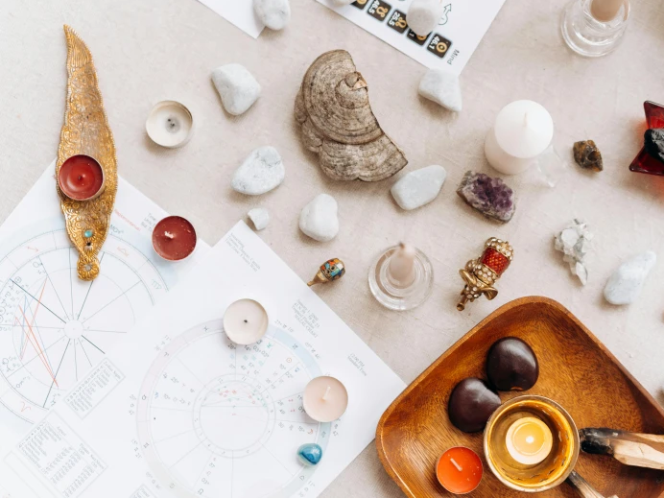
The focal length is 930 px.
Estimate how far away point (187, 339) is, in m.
0.783
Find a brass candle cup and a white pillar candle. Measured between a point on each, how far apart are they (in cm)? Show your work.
Brass candle cup: pixel (550, 462), depth ≈ 73.2 cm
White pillar candle: pixel (518, 136), depth ≈ 73.4 cm
Offset across the image ≈ 25.8 cm
Depth offset = 73.4 - 73.2 = 0.2 cm
Straight-line distance = √(offset across the image² + depth offset²) = √(25.8² + 0.2²) = 25.8 cm
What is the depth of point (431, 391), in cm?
75.9
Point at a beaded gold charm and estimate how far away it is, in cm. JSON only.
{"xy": [485, 272], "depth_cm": 74.2}
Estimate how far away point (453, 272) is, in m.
0.782
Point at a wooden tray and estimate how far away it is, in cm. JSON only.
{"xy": [557, 380], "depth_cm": 76.6}
